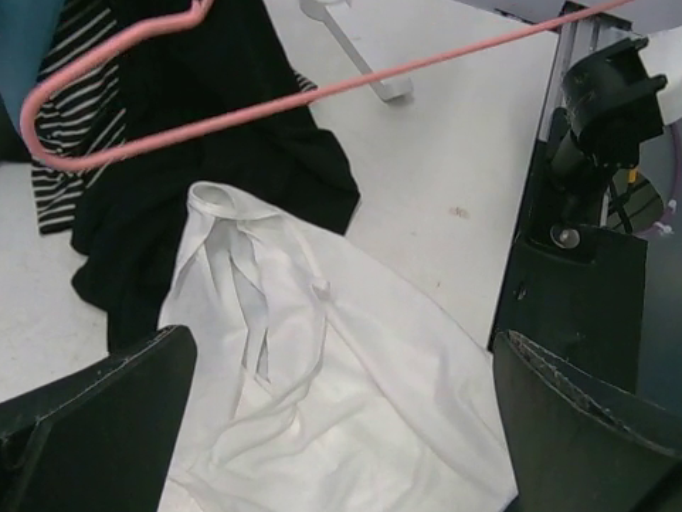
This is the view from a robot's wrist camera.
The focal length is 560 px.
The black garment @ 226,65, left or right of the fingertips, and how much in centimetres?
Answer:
11 centimeters left
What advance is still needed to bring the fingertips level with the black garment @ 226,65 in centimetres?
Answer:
32 centimeters
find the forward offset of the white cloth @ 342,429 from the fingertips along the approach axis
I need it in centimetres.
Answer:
10 centimeters
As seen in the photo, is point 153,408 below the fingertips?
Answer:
yes
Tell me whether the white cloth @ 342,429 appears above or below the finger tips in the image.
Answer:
below
